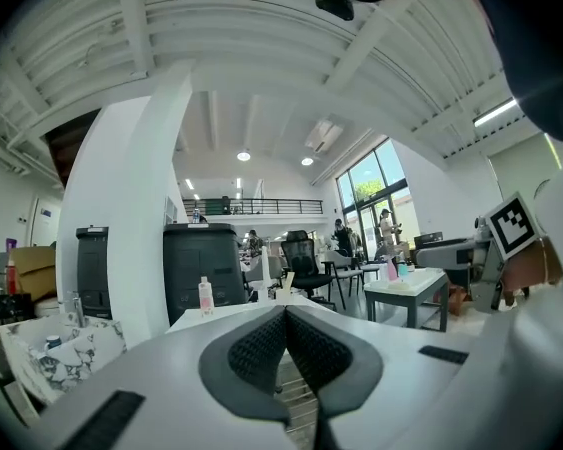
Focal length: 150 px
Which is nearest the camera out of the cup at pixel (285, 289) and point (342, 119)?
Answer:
cup at pixel (285, 289)
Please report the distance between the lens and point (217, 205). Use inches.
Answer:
238.7
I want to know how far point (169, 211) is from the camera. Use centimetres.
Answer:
217.1
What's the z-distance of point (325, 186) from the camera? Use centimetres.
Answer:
720.2
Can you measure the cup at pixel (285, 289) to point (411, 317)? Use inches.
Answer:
30.6
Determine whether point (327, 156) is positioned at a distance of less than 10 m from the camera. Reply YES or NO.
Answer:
YES
